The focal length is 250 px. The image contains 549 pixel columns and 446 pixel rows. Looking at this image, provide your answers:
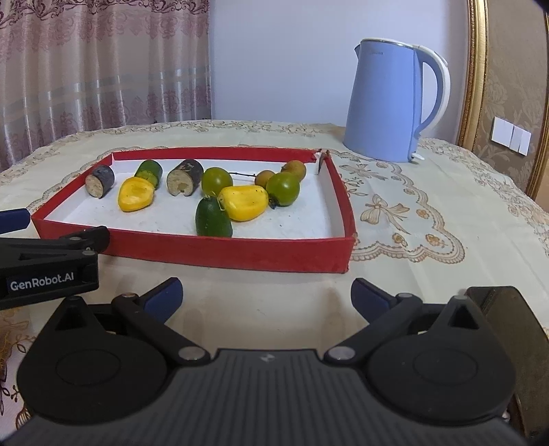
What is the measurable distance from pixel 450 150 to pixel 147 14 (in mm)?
1296

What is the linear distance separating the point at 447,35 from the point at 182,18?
3.952 ft

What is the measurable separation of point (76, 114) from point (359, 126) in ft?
3.26

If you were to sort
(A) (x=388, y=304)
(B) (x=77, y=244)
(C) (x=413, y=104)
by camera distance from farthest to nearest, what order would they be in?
(C) (x=413, y=104)
(B) (x=77, y=244)
(A) (x=388, y=304)

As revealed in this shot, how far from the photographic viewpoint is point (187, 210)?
260 mm

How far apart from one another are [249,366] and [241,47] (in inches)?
53.98

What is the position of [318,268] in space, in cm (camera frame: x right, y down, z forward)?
(3.9, 3.8, 18.6)

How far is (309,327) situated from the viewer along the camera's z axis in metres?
0.15

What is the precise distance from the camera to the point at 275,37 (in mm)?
995

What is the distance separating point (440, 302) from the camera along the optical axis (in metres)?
0.16

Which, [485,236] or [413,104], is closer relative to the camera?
[485,236]

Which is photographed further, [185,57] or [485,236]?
[185,57]

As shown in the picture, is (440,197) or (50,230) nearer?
(50,230)

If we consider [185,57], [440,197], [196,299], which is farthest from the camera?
[185,57]

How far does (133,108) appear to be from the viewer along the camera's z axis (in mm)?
948

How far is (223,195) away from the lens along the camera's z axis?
240mm

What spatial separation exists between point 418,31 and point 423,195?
2.840ft

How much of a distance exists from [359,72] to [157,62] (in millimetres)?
1023

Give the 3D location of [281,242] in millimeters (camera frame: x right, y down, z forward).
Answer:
(10, 17, 171)

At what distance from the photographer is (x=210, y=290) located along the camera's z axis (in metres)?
0.17

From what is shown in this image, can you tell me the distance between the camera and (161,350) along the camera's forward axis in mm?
58

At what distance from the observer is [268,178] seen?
279mm

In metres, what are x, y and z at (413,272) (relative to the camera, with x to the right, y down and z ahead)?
(0.126, 0.047, 0.189)
